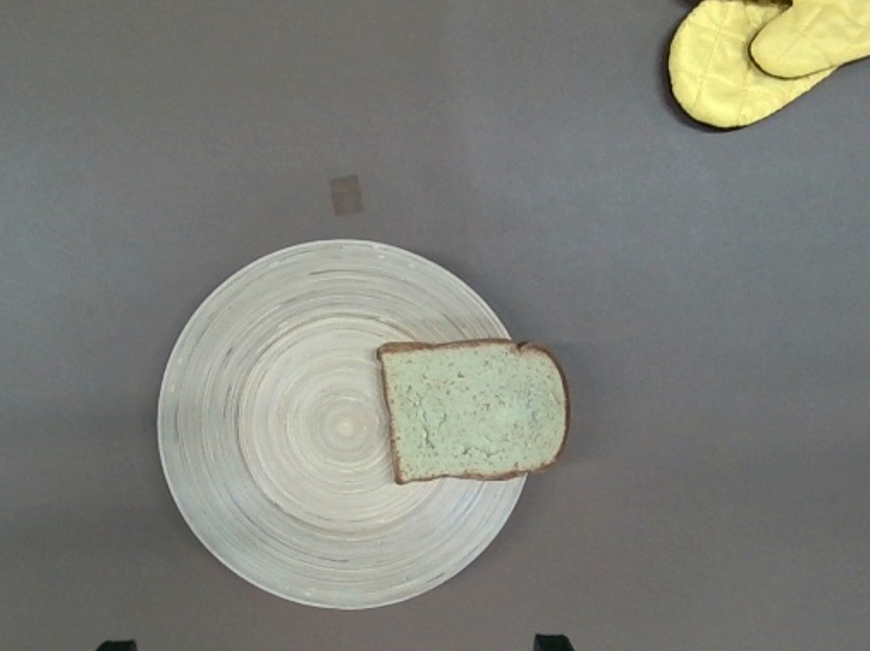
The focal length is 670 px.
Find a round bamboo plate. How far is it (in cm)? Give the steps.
Location: (291, 426)
Edge pixels: (317, 243), (356, 609)
Size in the image = √((356 - 317)² + (609 - 243)²) = 368 px
Real size ≈ 29.9 cm
Depth = focal length × real size / size in the image = 670 × 29.9 / 368 = 54.4 cm
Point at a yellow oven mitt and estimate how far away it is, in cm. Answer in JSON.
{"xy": [790, 40], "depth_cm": 49.4}
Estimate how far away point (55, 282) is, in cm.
55.1
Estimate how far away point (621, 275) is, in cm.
54.9
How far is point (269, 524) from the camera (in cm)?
56.4
